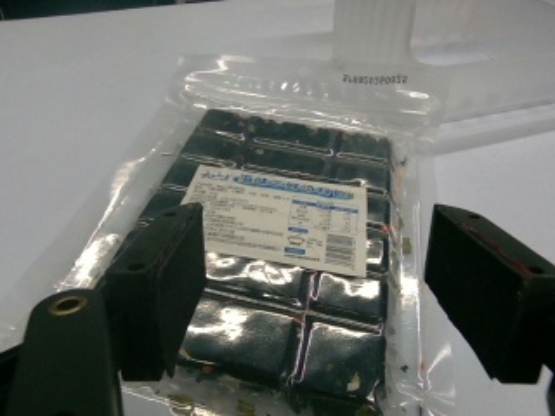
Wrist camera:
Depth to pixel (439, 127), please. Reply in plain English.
The distance from the camera to pixel (439, 127) comes out to 285 mm.
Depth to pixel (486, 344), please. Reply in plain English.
The distance from the camera to pixel (486, 344) comes out to 76 mm.
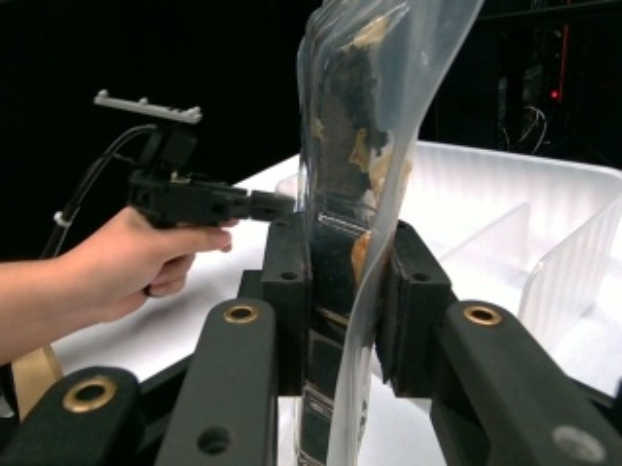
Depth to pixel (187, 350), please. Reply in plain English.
The distance from the camera to pixel (187, 350) comes out to 348 mm.
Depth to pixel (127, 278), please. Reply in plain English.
The distance from the camera to pixel (127, 278) comes out to 328 mm.
